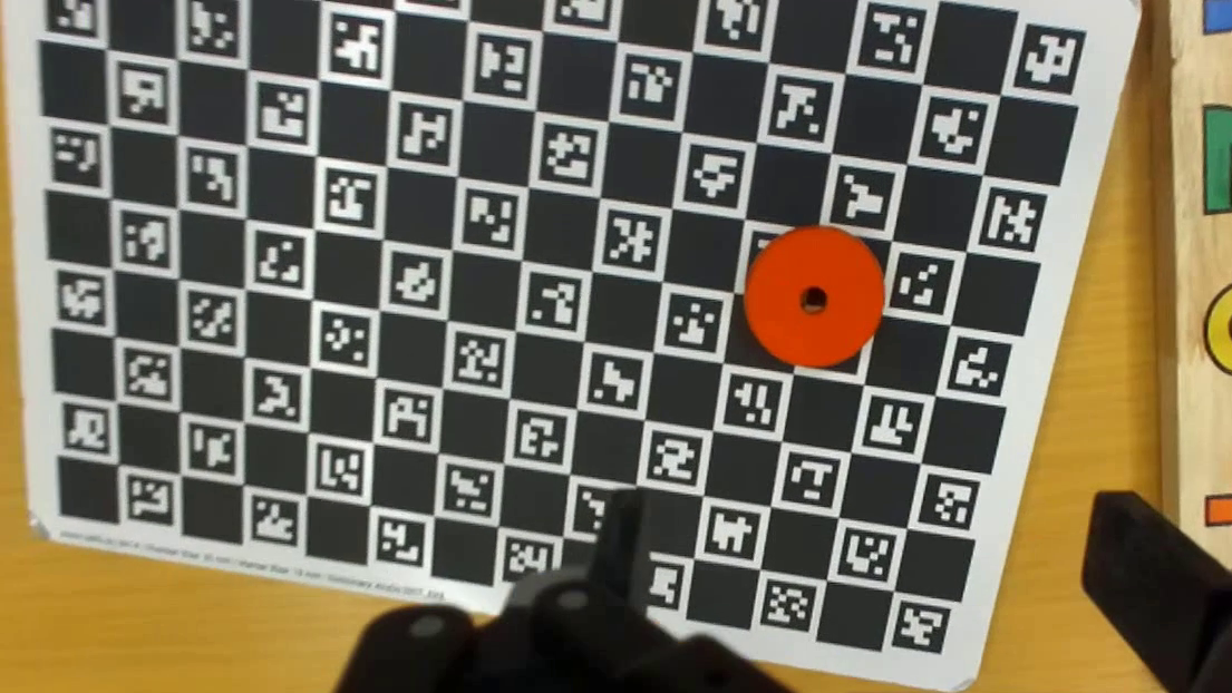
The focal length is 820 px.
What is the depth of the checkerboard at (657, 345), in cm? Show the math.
Physical size ≈ 30.2 cm
Endpoints: (23, 345), (1056, 345)
Size in pixels = 1056 - 23 = 1033 px
Distance from the camera = focal length · physical size / size in pixels = 820 · 30.2 / 1033 = 24.0 cm
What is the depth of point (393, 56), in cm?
22.0
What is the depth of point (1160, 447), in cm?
23.9
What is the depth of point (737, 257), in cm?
22.4
